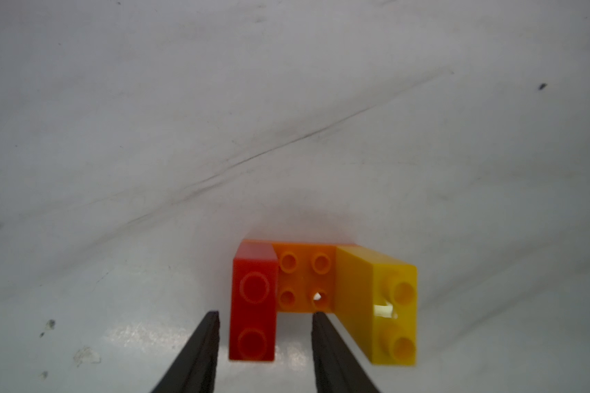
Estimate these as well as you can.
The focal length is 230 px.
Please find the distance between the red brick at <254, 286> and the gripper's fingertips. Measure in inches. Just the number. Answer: 1.3
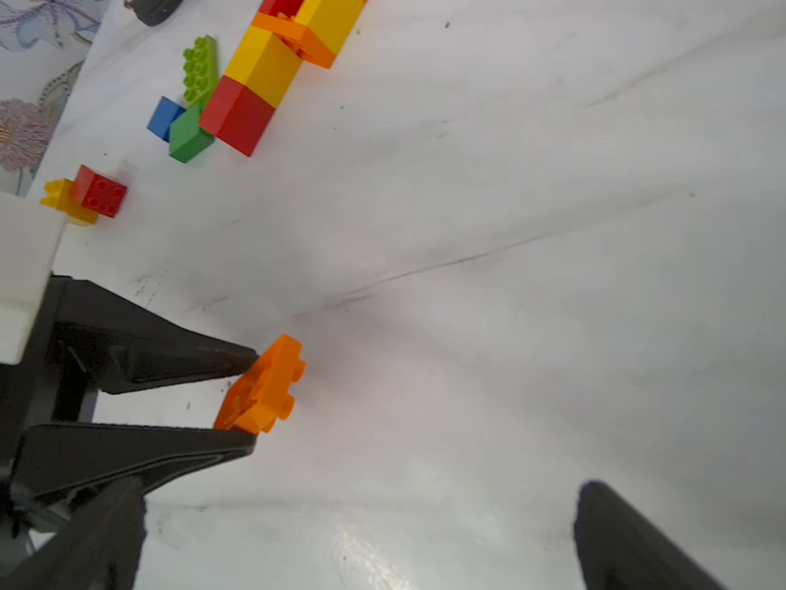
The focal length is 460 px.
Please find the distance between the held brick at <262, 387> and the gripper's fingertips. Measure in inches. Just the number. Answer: 3.4
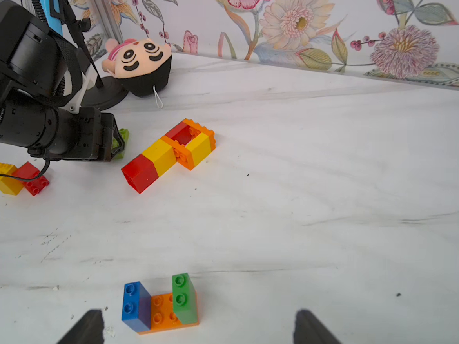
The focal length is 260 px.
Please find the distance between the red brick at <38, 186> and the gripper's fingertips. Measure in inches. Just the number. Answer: 16.9
